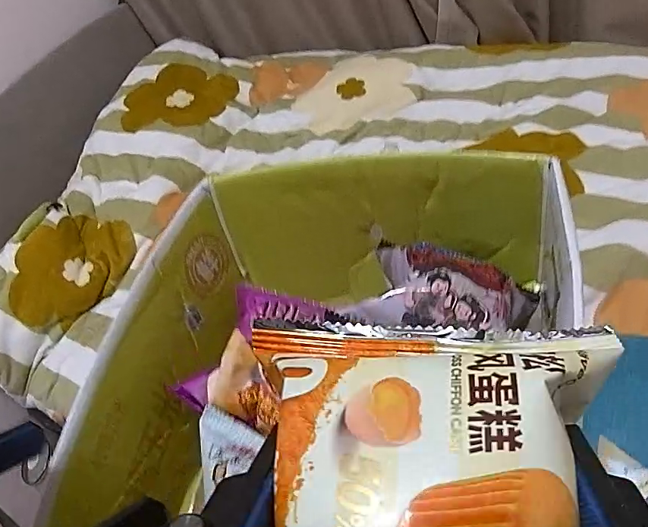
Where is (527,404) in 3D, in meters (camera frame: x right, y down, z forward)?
(0.042, 0.029, 0.087)

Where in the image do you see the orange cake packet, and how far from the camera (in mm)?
(445,511), 74 mm

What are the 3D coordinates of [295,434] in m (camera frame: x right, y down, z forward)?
(-0.007, 0.035, 0.093)

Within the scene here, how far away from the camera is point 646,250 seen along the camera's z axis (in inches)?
19.90

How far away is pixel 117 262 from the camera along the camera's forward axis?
0.815m

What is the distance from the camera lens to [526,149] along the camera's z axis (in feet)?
2.300

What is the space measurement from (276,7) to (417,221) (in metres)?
1.221

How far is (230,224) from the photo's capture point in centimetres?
35.1

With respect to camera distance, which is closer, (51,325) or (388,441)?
(388,441)

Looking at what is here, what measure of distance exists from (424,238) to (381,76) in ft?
2.564

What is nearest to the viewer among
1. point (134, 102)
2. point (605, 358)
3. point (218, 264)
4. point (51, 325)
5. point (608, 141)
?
point (605, 358)

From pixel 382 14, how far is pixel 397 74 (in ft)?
1.146

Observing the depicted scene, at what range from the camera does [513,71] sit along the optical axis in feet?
2.903

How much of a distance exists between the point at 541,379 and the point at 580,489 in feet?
0.086

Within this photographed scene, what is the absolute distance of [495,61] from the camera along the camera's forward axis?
3.040ft

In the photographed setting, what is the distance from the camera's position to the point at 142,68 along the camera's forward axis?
3.775 ft

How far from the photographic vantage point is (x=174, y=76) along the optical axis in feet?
3.670

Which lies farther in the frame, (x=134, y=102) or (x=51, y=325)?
(x=134, y=102)
